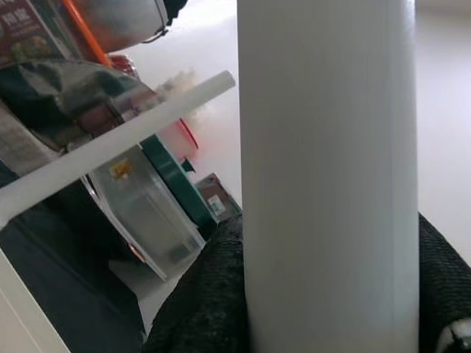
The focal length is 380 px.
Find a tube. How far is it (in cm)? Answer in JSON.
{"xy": [326, 203], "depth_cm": 5.7}
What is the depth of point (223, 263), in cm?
6.6
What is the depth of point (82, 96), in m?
1.071
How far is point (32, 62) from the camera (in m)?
0.938
